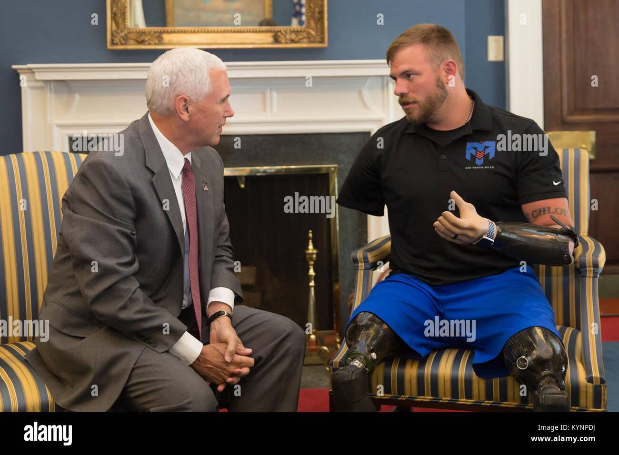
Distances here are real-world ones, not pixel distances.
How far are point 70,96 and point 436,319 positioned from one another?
2121 mm

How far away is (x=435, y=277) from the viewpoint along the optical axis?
1.75 m

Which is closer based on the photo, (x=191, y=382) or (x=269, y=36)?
(x=191, y=382)

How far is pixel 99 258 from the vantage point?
140 centimetres

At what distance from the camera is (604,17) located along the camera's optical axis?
341cm

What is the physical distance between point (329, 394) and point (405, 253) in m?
0.50

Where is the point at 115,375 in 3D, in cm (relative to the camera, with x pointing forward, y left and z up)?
(140, 45, -34)

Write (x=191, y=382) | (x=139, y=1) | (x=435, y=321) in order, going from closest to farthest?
(x=191, y=382), (x=435, y=321), (x=139, y=1)

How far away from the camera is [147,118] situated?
5.28 ft

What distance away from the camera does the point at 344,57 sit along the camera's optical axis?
9.80ft

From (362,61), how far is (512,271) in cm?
146

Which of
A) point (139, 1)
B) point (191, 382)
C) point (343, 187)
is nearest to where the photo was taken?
point (191, 382)

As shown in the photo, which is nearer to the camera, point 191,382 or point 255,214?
point 191,382

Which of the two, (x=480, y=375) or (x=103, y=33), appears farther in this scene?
(x=103, y=33)

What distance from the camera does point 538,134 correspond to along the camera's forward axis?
1.80 m

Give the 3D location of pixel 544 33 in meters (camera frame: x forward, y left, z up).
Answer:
(3.34, -1.29, 1.07)

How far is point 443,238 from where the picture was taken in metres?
1.76

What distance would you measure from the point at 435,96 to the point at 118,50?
176cm

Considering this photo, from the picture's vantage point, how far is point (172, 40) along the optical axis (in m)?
2.91

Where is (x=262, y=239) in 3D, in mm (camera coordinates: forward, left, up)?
(3070, 239, -61)

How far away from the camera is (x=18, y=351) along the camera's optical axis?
1604 mm

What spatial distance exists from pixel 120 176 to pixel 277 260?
170 centimetres
